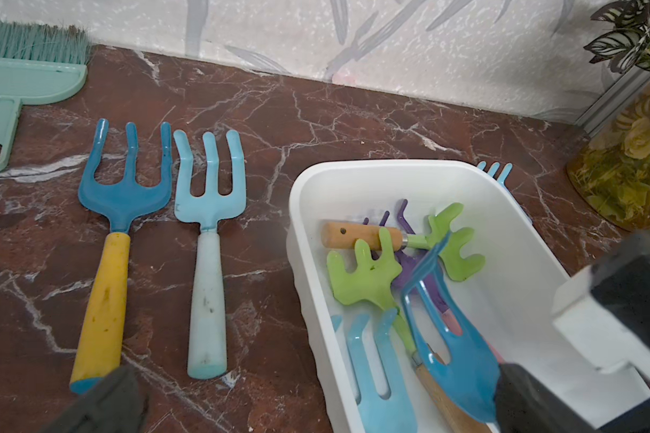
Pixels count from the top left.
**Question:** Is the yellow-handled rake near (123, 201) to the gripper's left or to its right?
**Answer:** left

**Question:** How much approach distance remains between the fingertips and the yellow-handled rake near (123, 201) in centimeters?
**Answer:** 19.8

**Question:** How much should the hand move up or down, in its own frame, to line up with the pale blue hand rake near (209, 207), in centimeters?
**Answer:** down by 7.8

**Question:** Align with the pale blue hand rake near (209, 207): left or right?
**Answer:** left

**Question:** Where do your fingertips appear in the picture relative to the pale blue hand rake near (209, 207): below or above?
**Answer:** below

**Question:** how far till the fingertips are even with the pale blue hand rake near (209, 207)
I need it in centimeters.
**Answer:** 21.5

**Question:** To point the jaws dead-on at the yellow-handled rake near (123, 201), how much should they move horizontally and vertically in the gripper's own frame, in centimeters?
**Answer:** left by 16.0; down by 6.2

